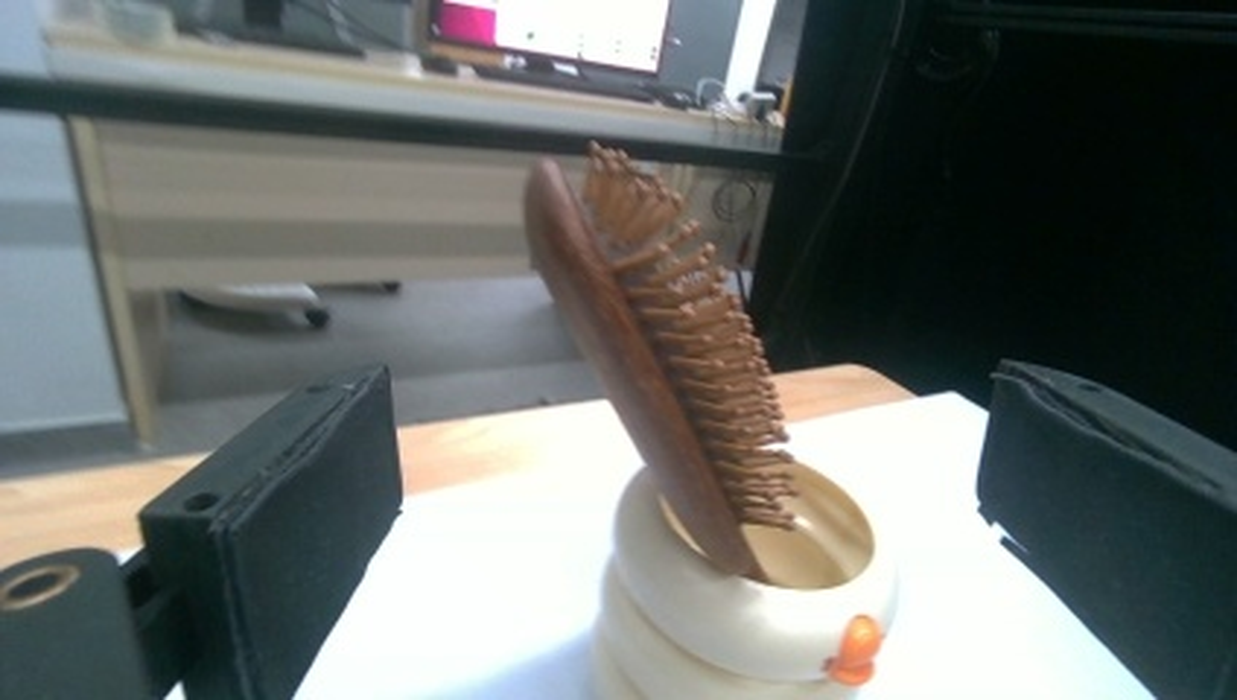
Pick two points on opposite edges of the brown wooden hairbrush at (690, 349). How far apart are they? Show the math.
Actual size: about 3.8 cm
Edges: (607, 393), (749, 319)
Size in the image = sqrt((749 - 607)^2 + (393 - 319)^2) = 160 px
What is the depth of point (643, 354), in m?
0.140
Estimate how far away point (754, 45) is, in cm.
400.4
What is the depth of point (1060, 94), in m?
1.156
